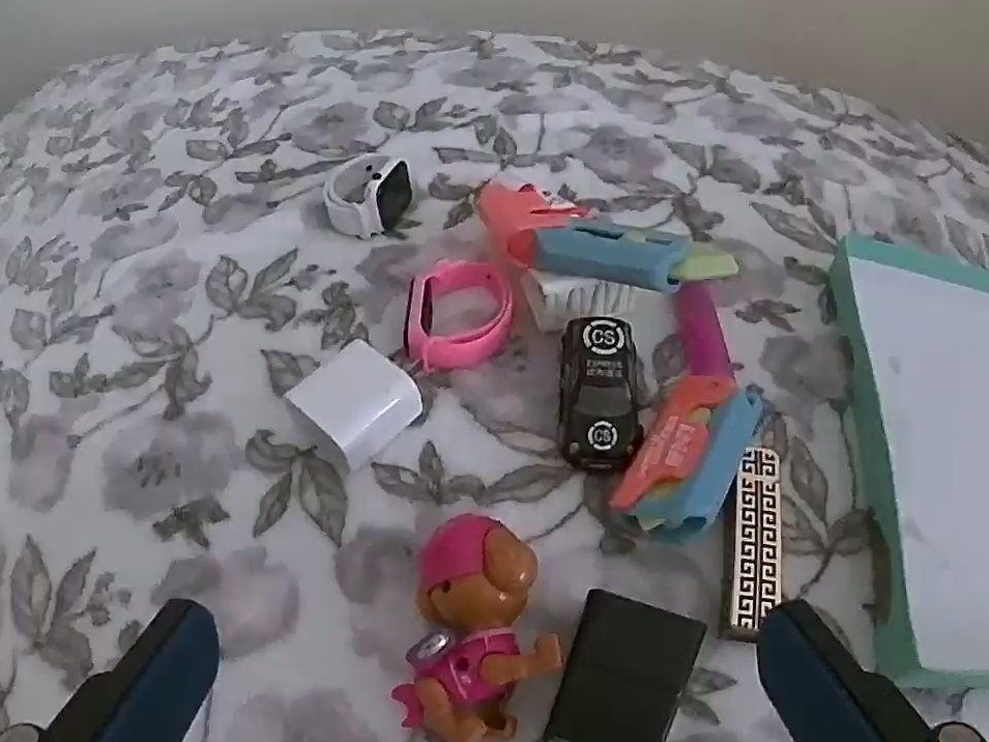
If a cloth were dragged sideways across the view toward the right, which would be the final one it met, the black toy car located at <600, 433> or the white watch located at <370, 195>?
the black toy car
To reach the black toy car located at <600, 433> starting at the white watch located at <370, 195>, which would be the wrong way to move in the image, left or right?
left
